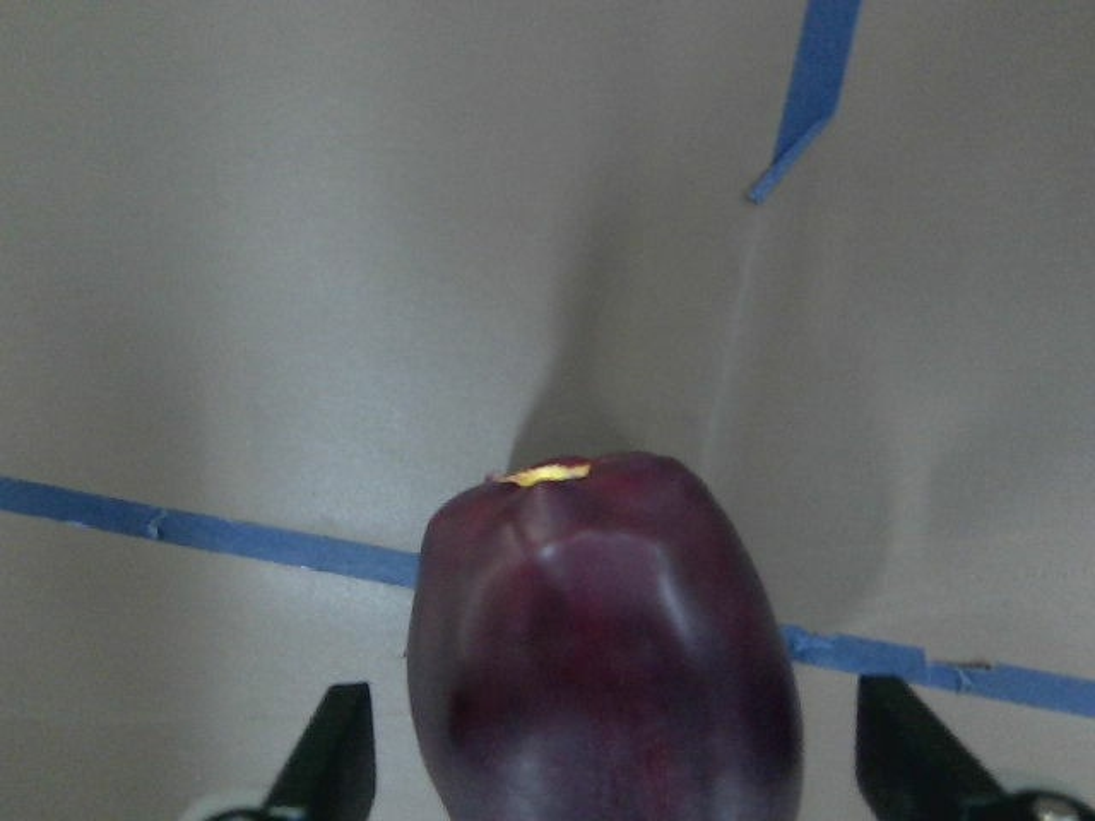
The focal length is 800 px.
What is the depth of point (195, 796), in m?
0.229
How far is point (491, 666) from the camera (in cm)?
12.9
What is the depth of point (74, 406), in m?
0.197
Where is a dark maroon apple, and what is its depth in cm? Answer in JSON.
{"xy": [599, 667], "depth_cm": 12.4}
